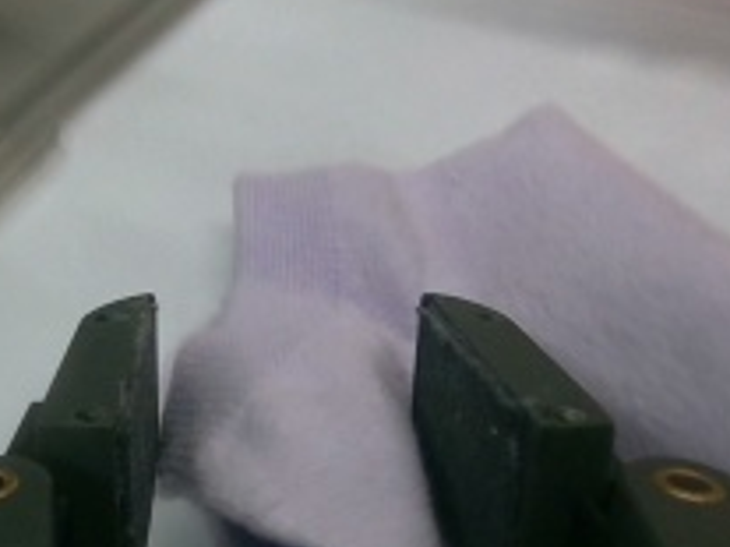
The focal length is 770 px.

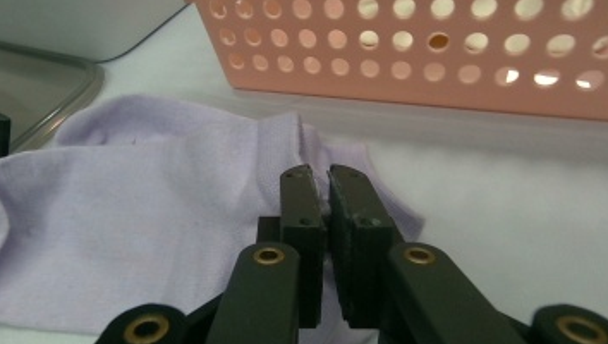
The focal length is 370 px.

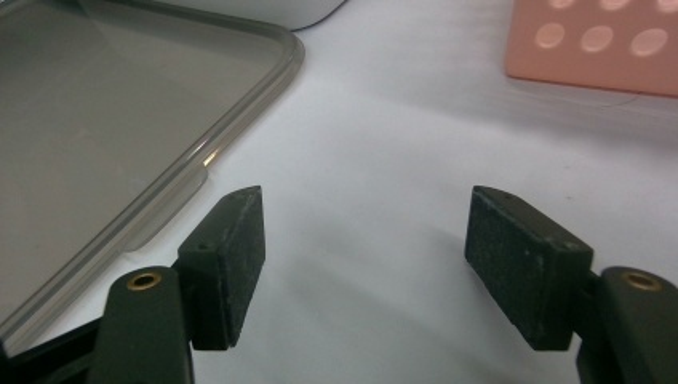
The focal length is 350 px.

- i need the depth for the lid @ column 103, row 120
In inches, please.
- approx. 7.3 inches
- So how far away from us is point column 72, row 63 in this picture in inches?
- approx. 9.2 inches
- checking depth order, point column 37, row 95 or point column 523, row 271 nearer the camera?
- point column 523, row 271
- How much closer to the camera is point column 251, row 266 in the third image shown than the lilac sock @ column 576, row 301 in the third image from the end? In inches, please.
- 1.0 inches
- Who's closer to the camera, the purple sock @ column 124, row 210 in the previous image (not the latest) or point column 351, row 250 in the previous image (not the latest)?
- point column 351, row 250 in the previous image (not the latest)
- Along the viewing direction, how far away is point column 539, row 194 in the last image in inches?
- approx. 4.6 inches
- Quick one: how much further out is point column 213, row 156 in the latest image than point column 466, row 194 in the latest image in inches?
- approx. 1.3 inches
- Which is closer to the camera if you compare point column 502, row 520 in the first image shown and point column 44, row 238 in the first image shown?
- point column 502, row 520 in the first image shown
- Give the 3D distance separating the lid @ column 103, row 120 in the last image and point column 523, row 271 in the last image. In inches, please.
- approx. 8.1 inches
